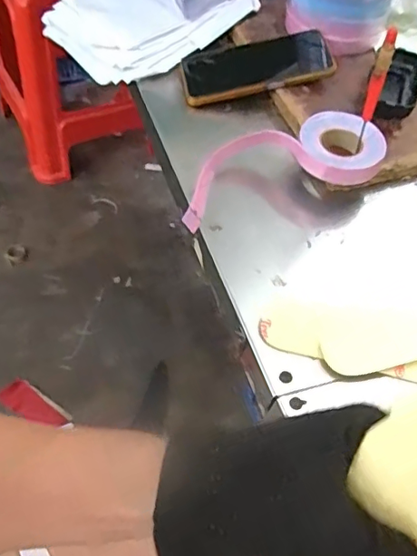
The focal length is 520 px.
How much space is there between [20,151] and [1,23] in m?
0.426

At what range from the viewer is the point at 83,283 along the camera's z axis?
4.321 feet

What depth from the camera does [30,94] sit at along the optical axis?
143.2 cm

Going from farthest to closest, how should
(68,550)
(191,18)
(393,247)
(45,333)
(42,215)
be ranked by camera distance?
1. (42,215)
2. (45,333)
3. (191,18)
4. (393,247)
5. (68,550)

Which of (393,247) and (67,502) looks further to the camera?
(393,247)

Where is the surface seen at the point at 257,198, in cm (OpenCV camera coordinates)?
(4.8, -7.5, 50.9)

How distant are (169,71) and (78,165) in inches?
37.98

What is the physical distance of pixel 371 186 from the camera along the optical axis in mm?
525

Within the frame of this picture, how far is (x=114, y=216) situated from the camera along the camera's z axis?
143.0 centimetres

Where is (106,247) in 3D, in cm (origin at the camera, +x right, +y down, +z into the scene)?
(-25.8, -7.5, 135.6)

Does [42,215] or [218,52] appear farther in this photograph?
[42,215]

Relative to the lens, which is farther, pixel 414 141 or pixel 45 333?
pixel 45 333

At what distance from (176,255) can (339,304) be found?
0.936 meters

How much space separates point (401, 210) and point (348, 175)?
0.067 metres

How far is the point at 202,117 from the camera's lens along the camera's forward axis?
1.958ft

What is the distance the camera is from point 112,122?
4.836 feet

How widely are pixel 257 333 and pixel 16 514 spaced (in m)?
0.232

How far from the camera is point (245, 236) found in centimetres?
47.4

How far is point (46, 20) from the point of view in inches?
25.60

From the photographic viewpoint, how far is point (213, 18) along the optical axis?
0.653 meters

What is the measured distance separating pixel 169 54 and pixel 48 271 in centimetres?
80.7

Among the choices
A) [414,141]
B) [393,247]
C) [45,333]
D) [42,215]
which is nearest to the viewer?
[393,247]

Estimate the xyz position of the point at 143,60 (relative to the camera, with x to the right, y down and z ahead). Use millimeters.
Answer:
(-72, -242, 619)
